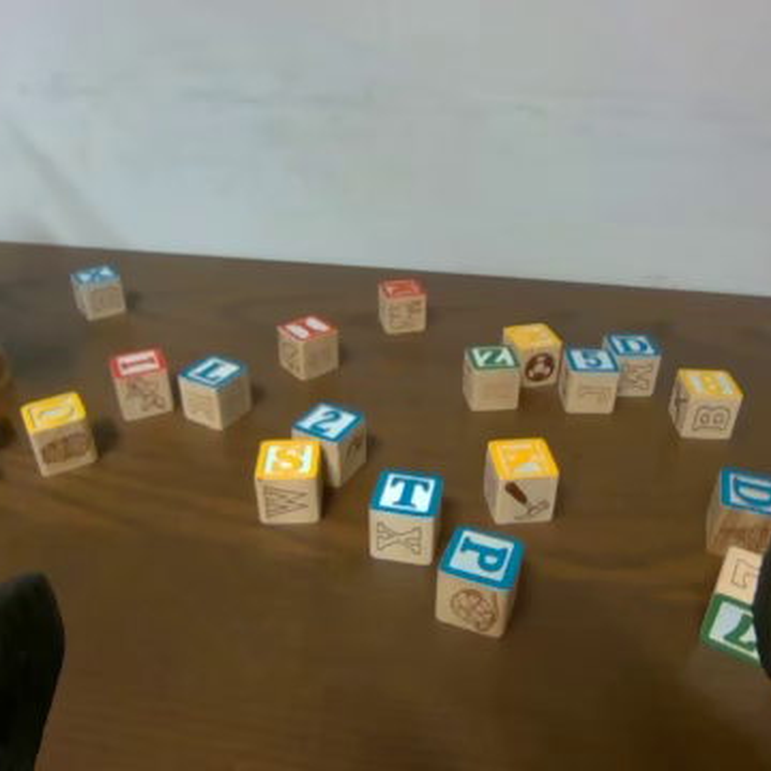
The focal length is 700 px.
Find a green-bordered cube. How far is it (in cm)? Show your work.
Pixel: (489, 360)
Edge pixels: (491, 345), (491, 410)
Span in the image = 410 - 345 = 65 px
Real span ≈ 4.0 cm
Depth = focal length * real span / span in the image = 700 * 4.0 / 65 = 43.1 cm
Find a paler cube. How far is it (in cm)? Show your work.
Pixel: (407, 491)
Edge pixels: (398, 560), (409, 473)
Span in the image = sqrt((409 - 398)^2 + (560 - 473)^2) = 88 px
Real span ≈ 4.0 cm
Depth = focal length * real span / span in the image = 700 * 4.0 / 88 = 31.8 cm
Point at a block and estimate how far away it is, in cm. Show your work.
Pixel: (480, 564)
Edge pixels: (465, 627), (489, 534)
Span in the image = sqrt((489 - 465)^2 + (627 - 534)^2) = 96 px
Real span ≈ 4.0 cm
Depth = focal length * real span / span in the image = 700 * 4.0 / 96 = 29.2 cm
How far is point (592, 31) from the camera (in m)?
0.503
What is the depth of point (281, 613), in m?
0.299
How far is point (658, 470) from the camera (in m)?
0.388
